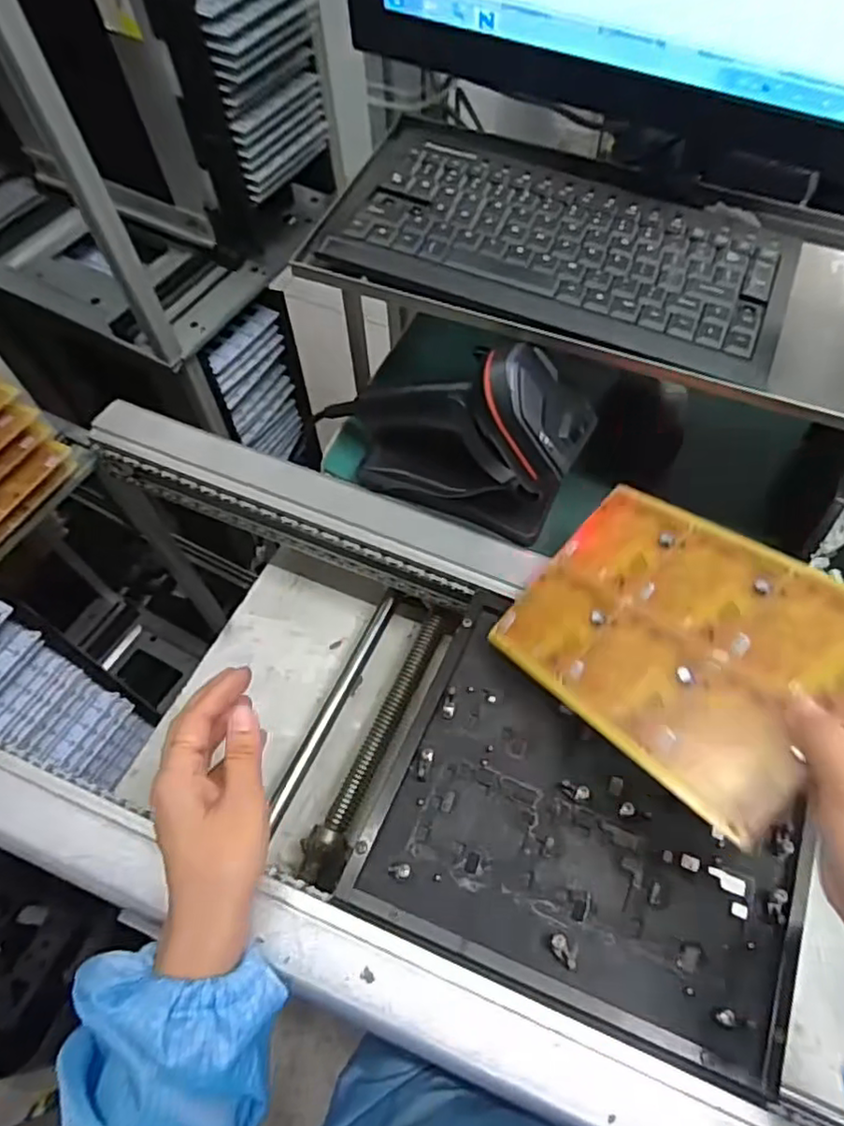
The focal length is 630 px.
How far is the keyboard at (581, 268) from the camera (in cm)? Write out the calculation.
Edge pixels: (350, 186), (784, 307)
True span ≈ 30.2 cm
Span in the image = √((784 - 350)² + (307 - 186)²) = 451 px
Depth = focal length · true span / span in the image = 630 · 30.2 / 451 = 42.2 cm
